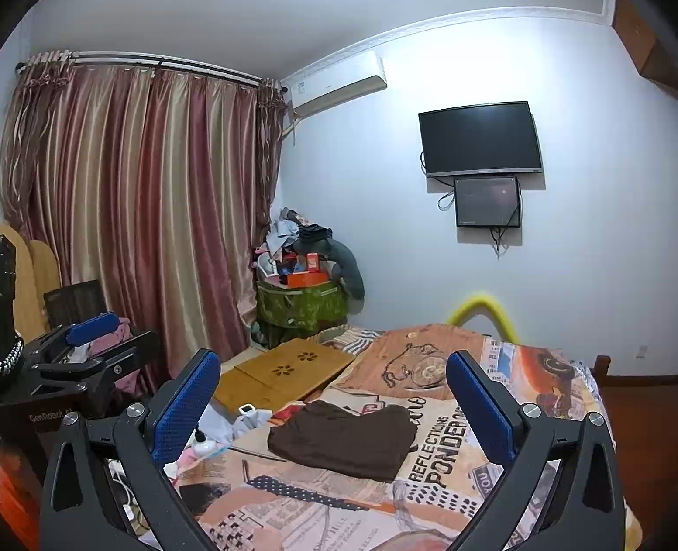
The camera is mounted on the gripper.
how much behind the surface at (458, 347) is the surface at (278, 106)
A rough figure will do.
around 1.2 metres
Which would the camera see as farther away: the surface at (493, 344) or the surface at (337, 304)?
the surface at (337, 304)
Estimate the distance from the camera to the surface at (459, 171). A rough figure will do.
around 1.4 metres
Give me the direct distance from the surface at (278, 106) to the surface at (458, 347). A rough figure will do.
around 2.4 metres
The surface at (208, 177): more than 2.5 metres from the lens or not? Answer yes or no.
no
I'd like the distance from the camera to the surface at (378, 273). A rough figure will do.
around 1.9 metres
